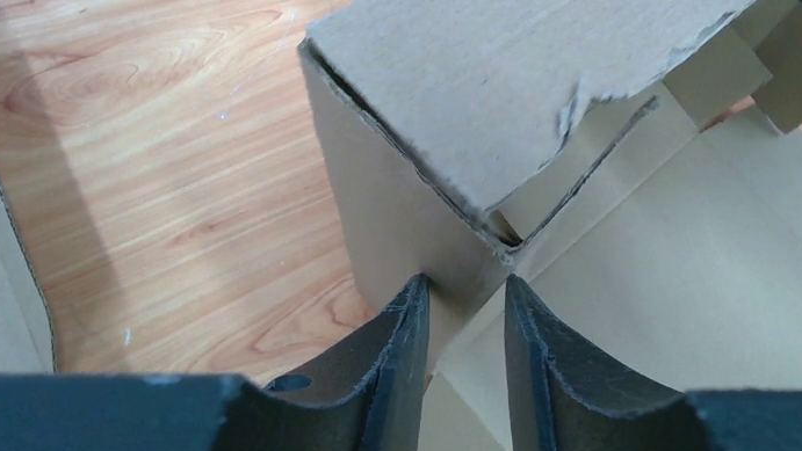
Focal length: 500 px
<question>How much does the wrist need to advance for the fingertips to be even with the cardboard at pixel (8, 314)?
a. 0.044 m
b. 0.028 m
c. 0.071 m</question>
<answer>b</answer>
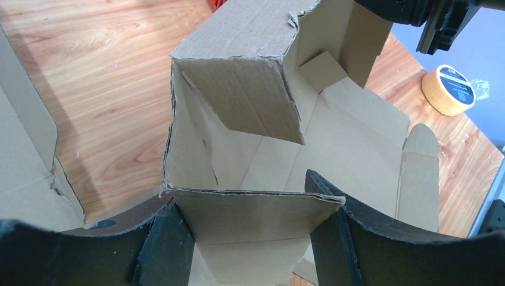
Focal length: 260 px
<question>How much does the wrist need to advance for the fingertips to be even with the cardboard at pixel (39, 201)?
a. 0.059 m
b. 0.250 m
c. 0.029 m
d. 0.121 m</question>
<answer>c</answer>
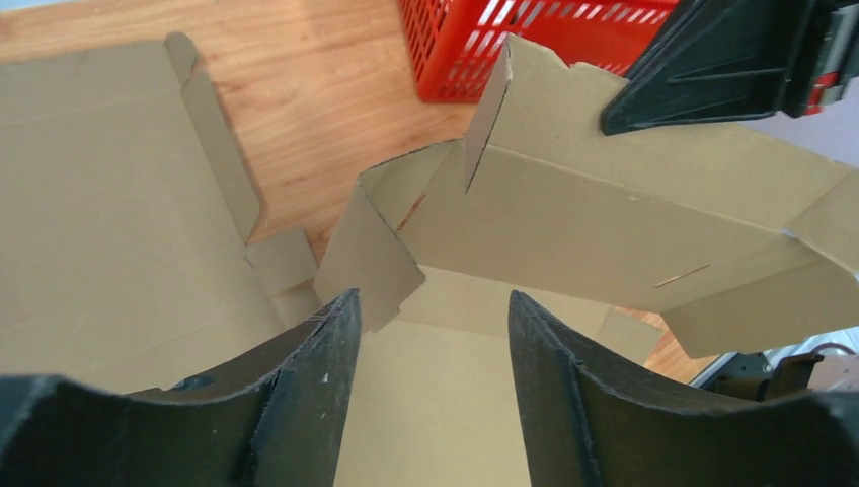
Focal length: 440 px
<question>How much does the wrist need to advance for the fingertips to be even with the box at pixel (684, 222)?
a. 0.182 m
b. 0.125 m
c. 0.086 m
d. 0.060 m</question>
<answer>b</answer>
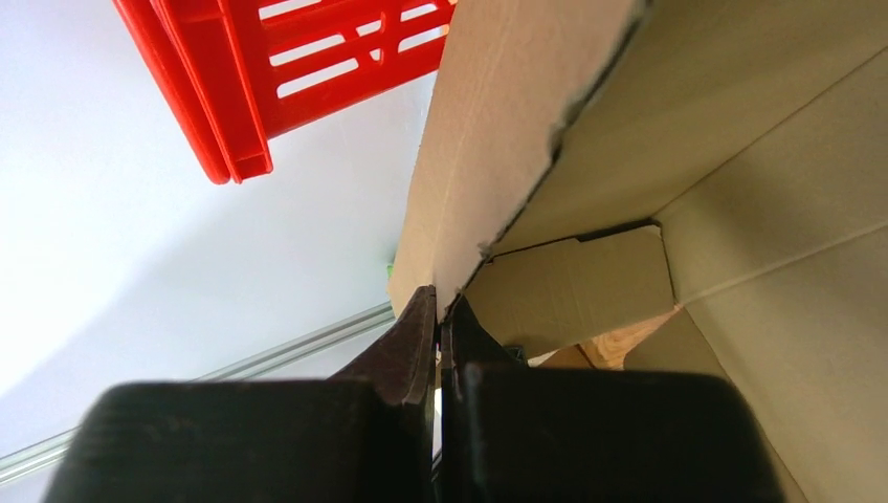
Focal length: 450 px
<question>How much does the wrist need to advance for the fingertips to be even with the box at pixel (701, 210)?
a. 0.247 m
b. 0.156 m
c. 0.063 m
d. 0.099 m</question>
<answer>d</answer>
